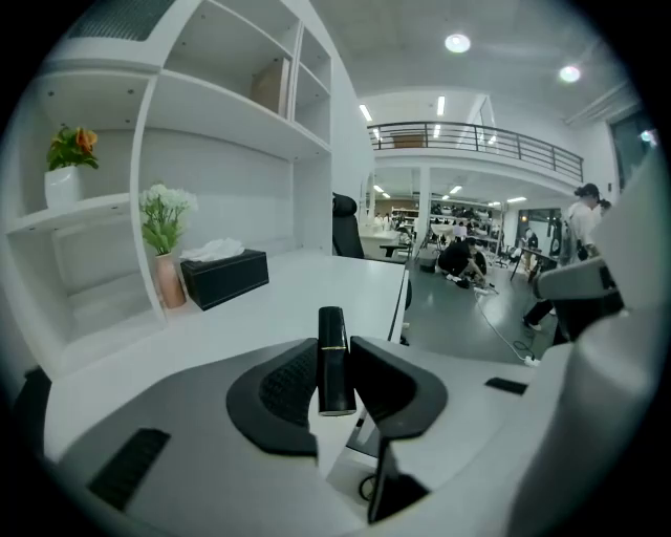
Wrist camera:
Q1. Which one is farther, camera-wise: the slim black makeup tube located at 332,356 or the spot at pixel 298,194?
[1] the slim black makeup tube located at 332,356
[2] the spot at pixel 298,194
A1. 2

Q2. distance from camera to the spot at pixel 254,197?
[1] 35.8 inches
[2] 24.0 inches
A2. 2

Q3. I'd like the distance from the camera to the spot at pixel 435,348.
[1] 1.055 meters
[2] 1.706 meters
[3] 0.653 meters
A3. 1

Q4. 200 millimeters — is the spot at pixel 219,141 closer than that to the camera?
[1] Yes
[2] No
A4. 2

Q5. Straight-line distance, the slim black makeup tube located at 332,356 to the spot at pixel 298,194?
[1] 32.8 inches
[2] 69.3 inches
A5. 1

